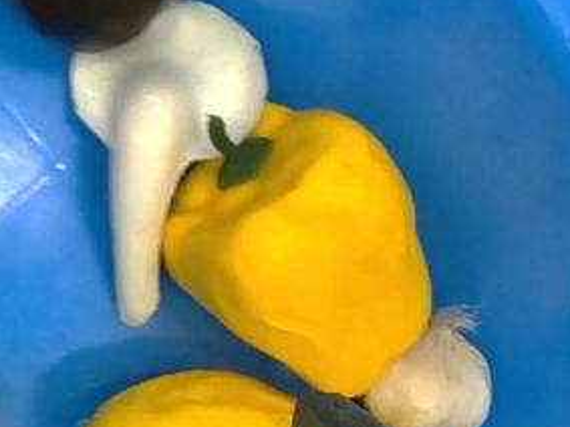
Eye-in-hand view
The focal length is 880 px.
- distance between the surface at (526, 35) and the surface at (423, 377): 4.9in
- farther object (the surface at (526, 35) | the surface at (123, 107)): the surface at (123, 107)
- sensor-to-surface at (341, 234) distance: 10.0in
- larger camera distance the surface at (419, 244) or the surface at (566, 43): the surface at (419, 244)
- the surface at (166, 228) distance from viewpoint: 10.8in
